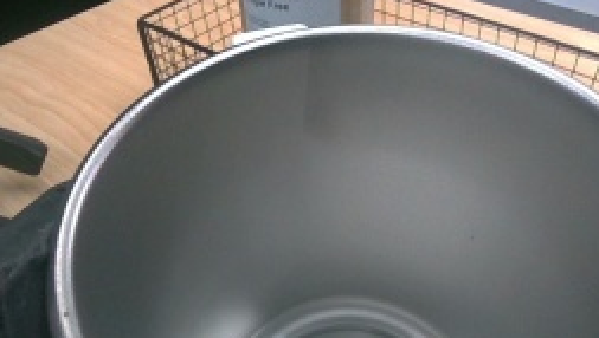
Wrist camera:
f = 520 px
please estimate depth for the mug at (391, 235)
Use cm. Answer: 11 cm or so.
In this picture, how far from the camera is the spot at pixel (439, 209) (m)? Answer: I'd estimate 0.11 m.
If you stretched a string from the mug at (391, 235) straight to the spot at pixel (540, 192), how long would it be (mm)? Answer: It comes to 34 mm.
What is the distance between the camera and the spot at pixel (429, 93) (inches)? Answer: The depth is 4 in.
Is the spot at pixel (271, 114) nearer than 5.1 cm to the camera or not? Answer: No.
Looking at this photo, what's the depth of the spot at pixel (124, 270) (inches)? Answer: Looks like 3 in.
